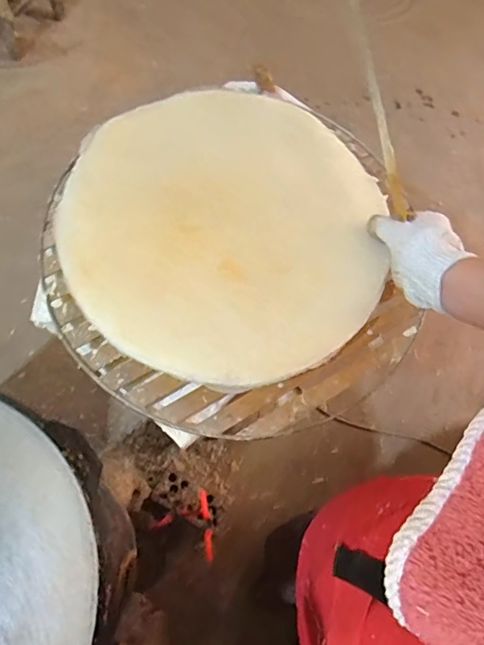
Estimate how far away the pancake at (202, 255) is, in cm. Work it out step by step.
Edge pixels: (56, 253), (388, 253)
Real size ~ 38.7 cm
Size in pixels = 388 - 56 = 332 px
Focal length ~ 490 px
Depth = focal length * real size / size in pixels = 490 * 38.7 / 332 = 57.1 cm
